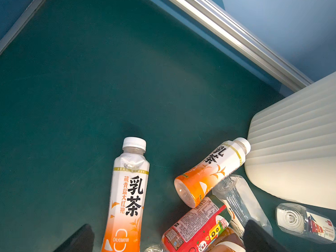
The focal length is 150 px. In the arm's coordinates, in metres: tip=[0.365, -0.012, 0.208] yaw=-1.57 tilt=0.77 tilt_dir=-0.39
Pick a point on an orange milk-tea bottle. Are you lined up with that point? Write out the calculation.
Orange milk-tea bottle: at (127, 198)
Spot straight below the gripper: (132, 198)
Gap right in the image ≈ -0.007 m
Gap up in the image ≈ 0.000 m
Image right, in the arm's axes = (cos(yaw), sin(yaw)) = (cos(-1.57), sin(-1.57)) = (0.001, -1.000)
Image up, in the arm's axes = (-sin(yaw), cos(yaw)) = (1.000, 0.001)
Move = gap right * image right + gap up * image up = -0.007 * (0.001, -1.000) + 0.000 * (1.000, 0.001) = (0.000, 0.007) m
Goal = tip + move = (0.365, -0.012) + (0.000, 0.007) = (0.365, -0.005) m
Distance to move = sqrt(0.000^2 + 0.007^2) = 0.007 m
Lined up (within 0.02 m)? 0.007 < 0.02, so yes
